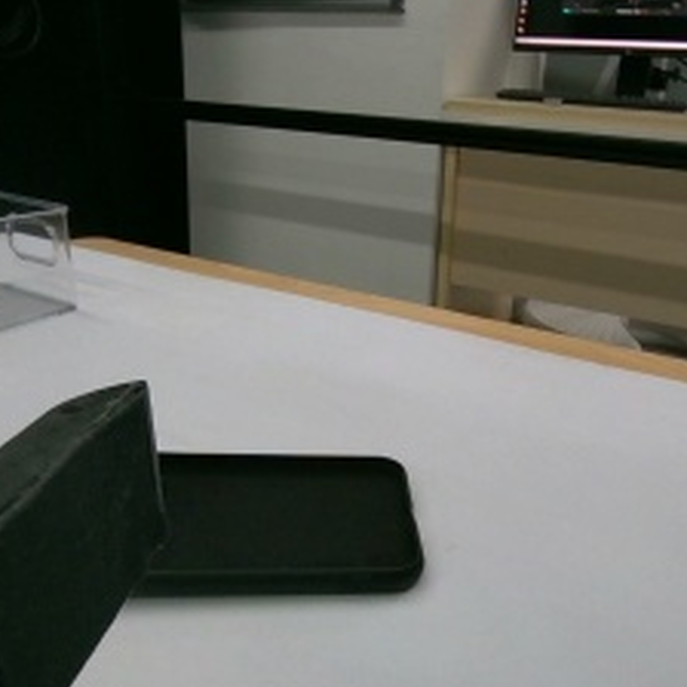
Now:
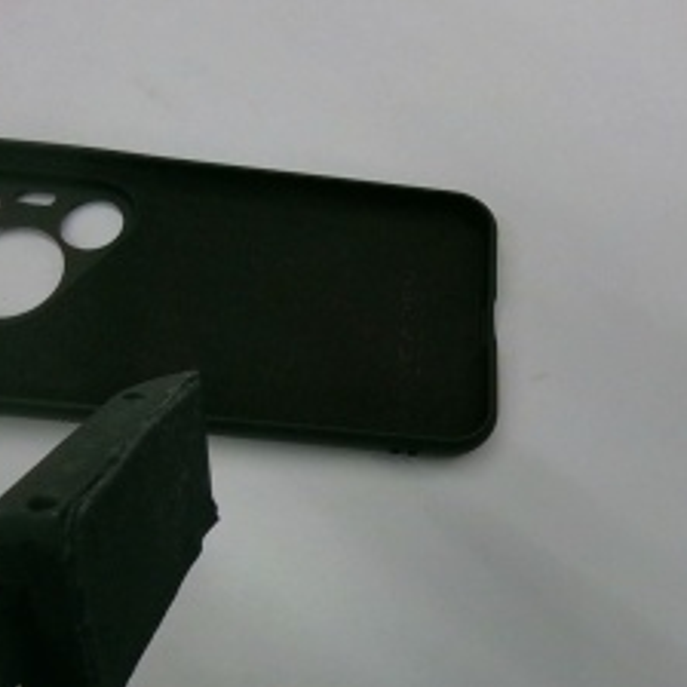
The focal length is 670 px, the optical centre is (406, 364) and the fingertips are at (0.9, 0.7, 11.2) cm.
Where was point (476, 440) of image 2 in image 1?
[413, 572]
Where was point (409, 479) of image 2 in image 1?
[364, 610]
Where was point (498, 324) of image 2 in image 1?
[417, 518]
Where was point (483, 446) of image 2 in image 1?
[420, 582]
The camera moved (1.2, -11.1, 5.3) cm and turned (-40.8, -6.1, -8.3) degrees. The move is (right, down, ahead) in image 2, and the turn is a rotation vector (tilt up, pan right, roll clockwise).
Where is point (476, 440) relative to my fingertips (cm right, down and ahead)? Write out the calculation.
In image 1: (413, 572)
Lens distortion: small
With the camera's turn undone = (413, 572) rotated by (40.8, 6.1, 8.3) degrees = (495, 78)
Shift in y = 78 − 440 = -362 px
Pixels from centre = 78 − 364 = -286 px
Depth = (focal length × move down − pixels from centre × move ahead) / shift = (670 × (-11.1) − (-286) × 5.3) / (-362) = (-7437 − (-1515.8)) / (-362) = -5921.2 / (-362) = 16.4 cm
Right of the camera = (x − centre x) × depth / focal length = (476 − 406) × 16.4 / 670 = 1.7 cm
Down from the camera = (y − centre y) × depth / focal length = (440 − 364) × 16.4 / 670 = 1.9 cm
Offset = (right, down, depth) − fingertips = (1.7, 1.9, 16.4) − (0.9, 0.7, 11.2) = (0.8, 1.2, 5.2) cm
Between the fingers? no
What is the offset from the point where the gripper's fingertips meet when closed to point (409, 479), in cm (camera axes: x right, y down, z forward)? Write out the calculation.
In image 1: (364, 610)
Lens distortion: small
With the camera's turn undone = (364, 610) rotated by (40.8, 6.1, 8.3) degrees = (439, 110)
Shift in y = 110 − 479 = -369 px
Pixels from centre = 110 − 364 = -254 px
Depth = (focal length × move down − pixels from centre × move ahead) / shift = (670 × (-11.1) − (-254) × 5.3) / (-369) = (-7437 − (-1346.2)) / (-369) = -6090.8 / (-369) = 16.5 cm
Right of the camera = (x − centre x) × depth / focal length = (409 − 406) × 16.5 / 670 = 0.1 cm
Down from the camera = (y − centre y) × depth / focal length = (479 − 364) × 16.5 / 670 = 2.8 cm
Offset = (right, down, depth) − fingertips = (0.1, 2.8, 16.5) − (0.9, 0.7, 11.2) = (-0.8, 2.1, 5.3) cm
Between the fingers? no
